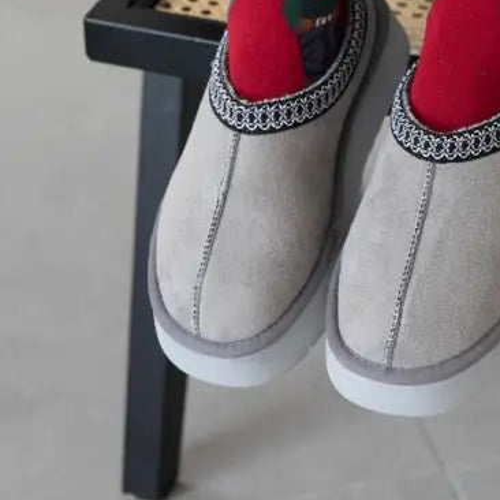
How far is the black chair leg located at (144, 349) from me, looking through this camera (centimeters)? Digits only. 164.5
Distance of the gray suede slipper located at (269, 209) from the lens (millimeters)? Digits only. 1370
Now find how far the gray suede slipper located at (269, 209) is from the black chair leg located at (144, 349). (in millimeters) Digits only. 315
